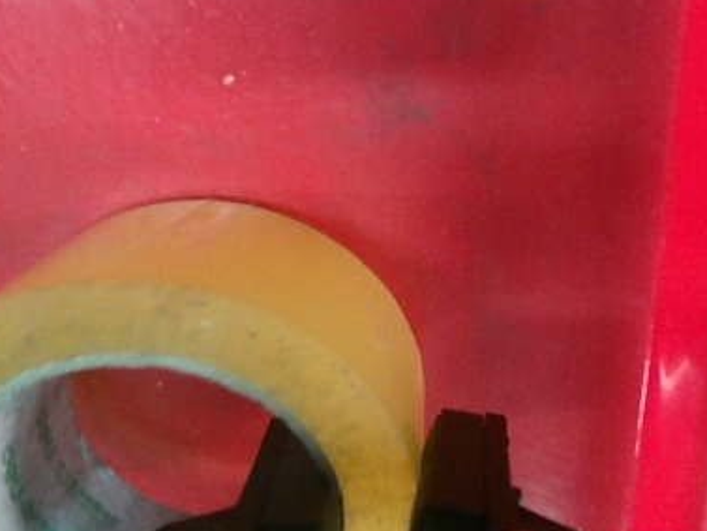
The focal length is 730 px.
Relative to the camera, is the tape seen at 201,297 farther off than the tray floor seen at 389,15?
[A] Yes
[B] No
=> B
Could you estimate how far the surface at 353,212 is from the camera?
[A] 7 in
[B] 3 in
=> A
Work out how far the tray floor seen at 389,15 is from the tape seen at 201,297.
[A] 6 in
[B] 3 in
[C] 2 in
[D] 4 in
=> B
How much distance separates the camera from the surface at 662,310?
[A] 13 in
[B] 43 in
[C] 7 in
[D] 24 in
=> C
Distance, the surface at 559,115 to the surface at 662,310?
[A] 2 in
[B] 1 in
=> A
